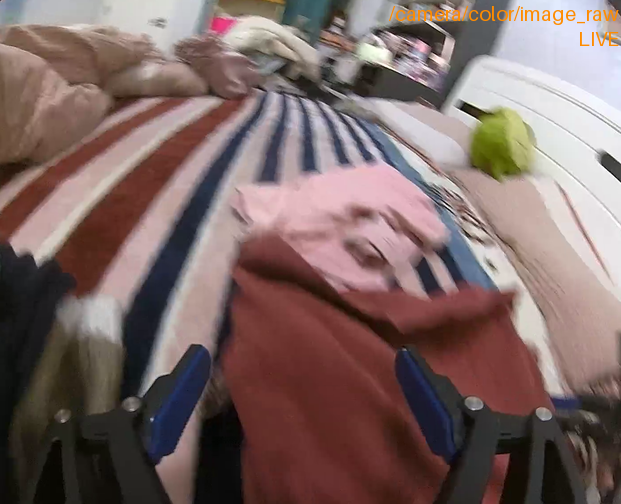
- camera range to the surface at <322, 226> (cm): 27.2
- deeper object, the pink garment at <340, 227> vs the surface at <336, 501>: pink garment at <340, 227>
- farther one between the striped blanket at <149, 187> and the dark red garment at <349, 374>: striped blanket
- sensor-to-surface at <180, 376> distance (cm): 8.0
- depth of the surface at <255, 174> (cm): 38.4
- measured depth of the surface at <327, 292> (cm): 17.6
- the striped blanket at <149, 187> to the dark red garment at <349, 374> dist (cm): 30.1
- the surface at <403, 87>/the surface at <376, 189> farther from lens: surface at <403, 87>
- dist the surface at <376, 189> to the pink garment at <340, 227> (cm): 10.4
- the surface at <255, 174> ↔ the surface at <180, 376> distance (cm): 34.4
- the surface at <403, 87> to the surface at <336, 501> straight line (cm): 160.4
